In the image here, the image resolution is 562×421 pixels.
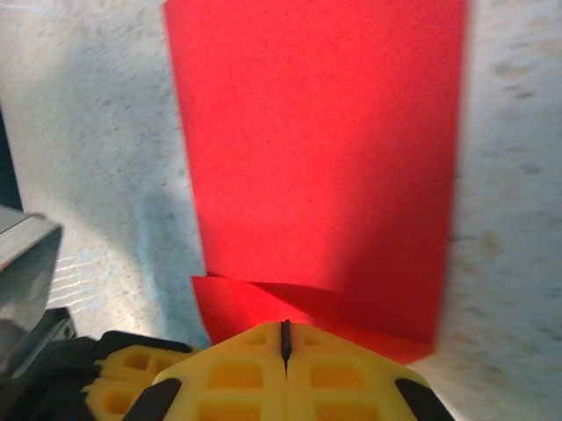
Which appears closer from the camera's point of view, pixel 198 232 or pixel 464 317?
pixel 464 317

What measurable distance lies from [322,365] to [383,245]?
0.034 metres

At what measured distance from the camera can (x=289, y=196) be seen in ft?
0.354

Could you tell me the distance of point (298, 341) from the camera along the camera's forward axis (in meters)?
0.078

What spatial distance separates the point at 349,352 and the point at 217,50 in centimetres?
10.6

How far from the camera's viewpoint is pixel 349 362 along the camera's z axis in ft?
0.227

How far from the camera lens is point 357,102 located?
0.277ft

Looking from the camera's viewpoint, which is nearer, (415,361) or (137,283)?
(415,361)

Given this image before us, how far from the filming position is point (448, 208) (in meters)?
0.074

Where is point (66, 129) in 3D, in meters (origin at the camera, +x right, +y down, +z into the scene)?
(-0.179, -0.070, 0.282)

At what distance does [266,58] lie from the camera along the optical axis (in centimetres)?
10.4

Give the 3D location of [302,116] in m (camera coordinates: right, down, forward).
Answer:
(0.006, -0.028, 0.098)

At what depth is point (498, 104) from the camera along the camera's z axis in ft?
0.210

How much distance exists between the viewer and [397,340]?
90 mm

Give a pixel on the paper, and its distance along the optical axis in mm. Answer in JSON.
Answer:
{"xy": [325, 158], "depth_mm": 95}

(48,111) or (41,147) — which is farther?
(41,147)

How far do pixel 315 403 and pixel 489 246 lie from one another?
46 mm

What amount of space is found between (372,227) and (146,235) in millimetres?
152
